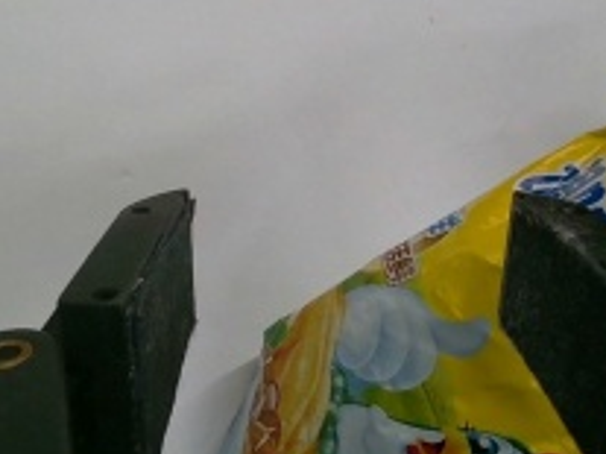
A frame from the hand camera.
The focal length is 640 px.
Prompt: What's the spatial distance between the spot at pixel <89, 265> and the pouch at <478, 388>, in centimeters? Answer in JSON.
Response: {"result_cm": 9.1}

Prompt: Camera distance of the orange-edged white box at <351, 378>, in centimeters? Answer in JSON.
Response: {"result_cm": null}

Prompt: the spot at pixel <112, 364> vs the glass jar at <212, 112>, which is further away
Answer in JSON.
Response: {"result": null}

